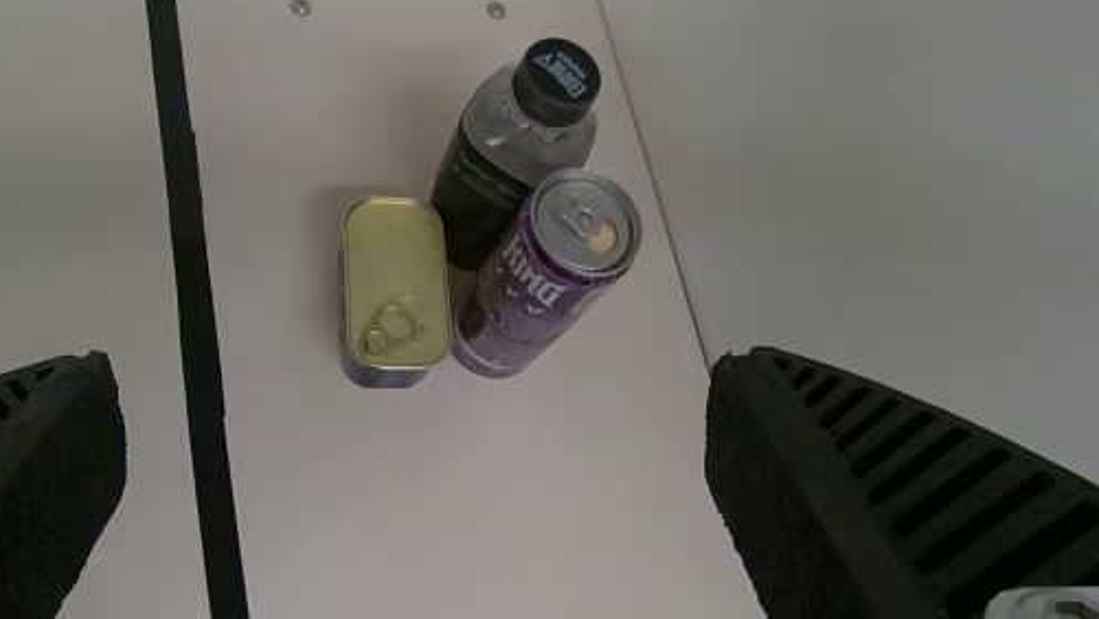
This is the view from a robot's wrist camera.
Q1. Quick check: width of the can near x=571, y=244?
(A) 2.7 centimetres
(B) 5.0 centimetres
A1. B

